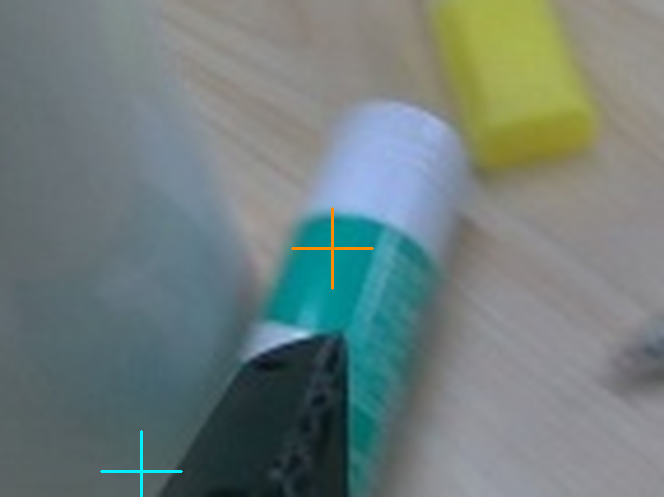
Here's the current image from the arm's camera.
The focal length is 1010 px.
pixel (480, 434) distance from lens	162 millimetres
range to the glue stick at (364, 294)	155 millimetres
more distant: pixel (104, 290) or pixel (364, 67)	pixel (364, 67)
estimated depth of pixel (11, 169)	118 millimetres
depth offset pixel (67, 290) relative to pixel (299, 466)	53 millimetres
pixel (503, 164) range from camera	195 millimetres
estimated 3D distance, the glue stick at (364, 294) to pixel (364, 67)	82 millimetres
